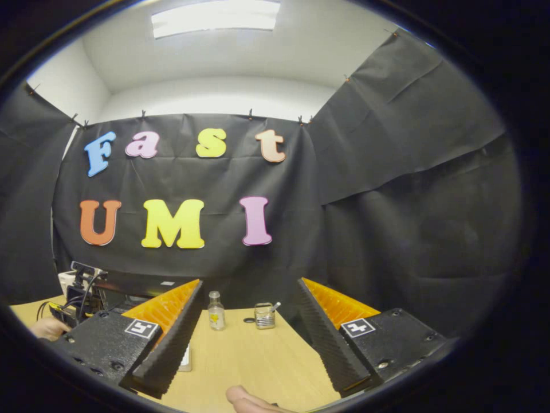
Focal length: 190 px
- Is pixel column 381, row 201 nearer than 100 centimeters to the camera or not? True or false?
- True
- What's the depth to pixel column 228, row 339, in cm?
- About 47.9 centimeters
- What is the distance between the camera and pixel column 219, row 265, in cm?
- About 90.9 centimeters
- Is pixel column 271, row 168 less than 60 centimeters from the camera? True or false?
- False
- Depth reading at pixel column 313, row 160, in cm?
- About 123.2 centimeters
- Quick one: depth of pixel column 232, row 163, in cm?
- About 110.5 centimeters
